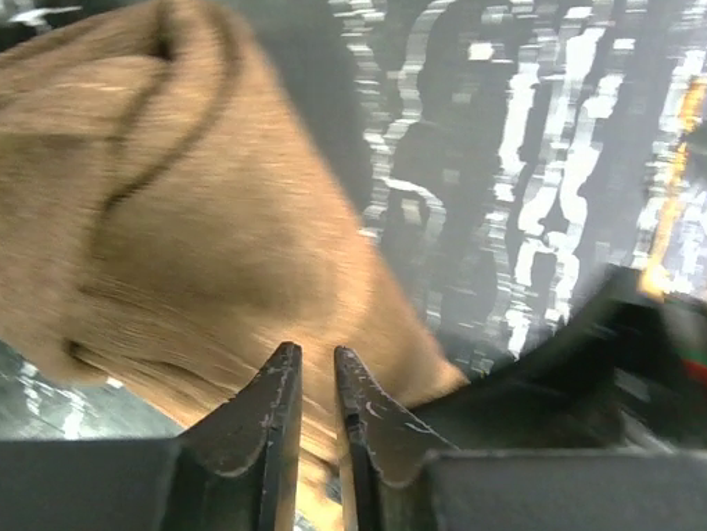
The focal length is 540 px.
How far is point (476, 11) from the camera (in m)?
0.188
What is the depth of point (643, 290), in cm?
15.9
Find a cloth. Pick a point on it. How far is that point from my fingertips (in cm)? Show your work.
Where the fingertips would meet: at (320, 356), depth ≈ 14.9 cm
Cloth: at (114, 190), depth ≈ 11.6 cm
Ahead = object depth − fingertip depth = 11.6 − 14.9 = -3.3 cm
Right of the fingertips ≈ -4.4 cm
Down from the fingertips ≈ -4.0 cm
Distance = √(ahead² + right² + down²) = √((-3.3)² + (-4.4)² + (-4.0)²) = 6.8 cm
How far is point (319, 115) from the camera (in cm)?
16.0
